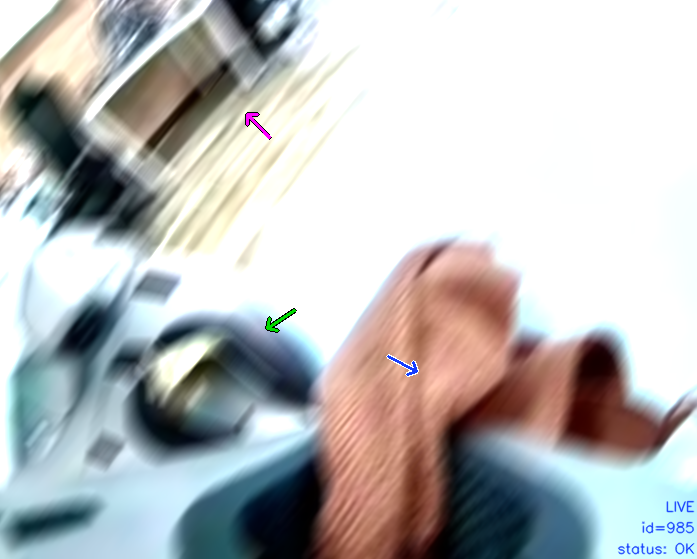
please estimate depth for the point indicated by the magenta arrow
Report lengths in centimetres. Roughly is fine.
218
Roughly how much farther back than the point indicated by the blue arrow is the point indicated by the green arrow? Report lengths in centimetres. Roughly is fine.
6
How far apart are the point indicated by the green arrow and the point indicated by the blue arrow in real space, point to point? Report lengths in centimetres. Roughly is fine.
8
